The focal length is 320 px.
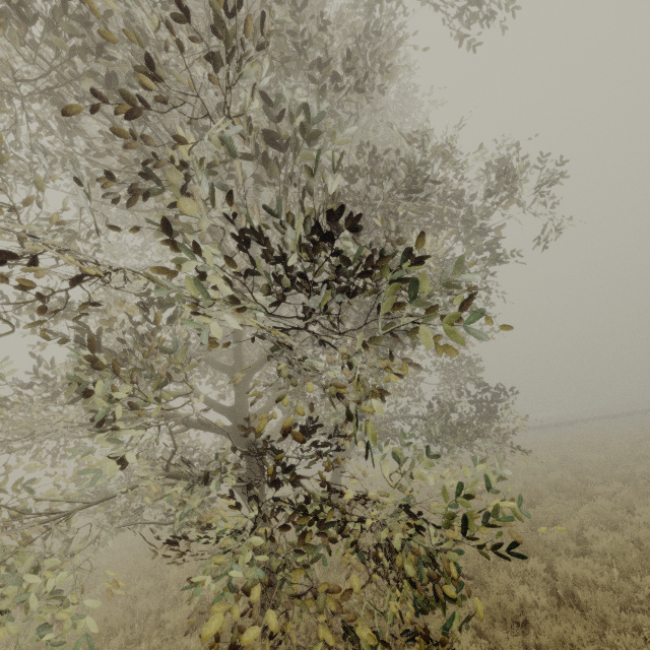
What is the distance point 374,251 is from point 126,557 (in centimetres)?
1255

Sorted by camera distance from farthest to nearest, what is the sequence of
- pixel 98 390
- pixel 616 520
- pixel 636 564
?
pixel 616 520, pixel 636 564, pixel 98 390

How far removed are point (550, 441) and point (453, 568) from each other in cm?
2502

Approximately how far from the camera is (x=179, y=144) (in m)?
2.33

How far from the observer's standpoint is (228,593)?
274 cm

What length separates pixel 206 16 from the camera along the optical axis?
3.55 metres

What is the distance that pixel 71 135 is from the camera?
425 centimetres

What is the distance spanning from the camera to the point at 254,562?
3.04 meters

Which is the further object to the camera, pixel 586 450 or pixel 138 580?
pixel 586 450

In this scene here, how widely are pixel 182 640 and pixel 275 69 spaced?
9.61 meters

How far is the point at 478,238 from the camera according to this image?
769 centimetres

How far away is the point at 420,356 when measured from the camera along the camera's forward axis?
1291 cm

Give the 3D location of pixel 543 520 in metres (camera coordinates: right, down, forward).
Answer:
(5.99, 5.35, 8.90)

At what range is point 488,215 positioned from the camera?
695 centimetres

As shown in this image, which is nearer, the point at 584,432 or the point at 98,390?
the point at 98,390

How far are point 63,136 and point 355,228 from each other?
5416 mm

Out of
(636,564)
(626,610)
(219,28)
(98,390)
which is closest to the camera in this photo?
(219,28)

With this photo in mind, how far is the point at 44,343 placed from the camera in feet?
17.8

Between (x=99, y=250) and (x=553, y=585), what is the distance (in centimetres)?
991

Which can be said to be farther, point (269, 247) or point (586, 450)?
point (586, 450)

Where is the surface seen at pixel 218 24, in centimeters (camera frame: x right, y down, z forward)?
(-70, -199, 215)

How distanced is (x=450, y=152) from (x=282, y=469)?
24.2 ft

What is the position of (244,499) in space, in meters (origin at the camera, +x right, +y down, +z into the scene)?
(-1.74, 3.76, 7.02)
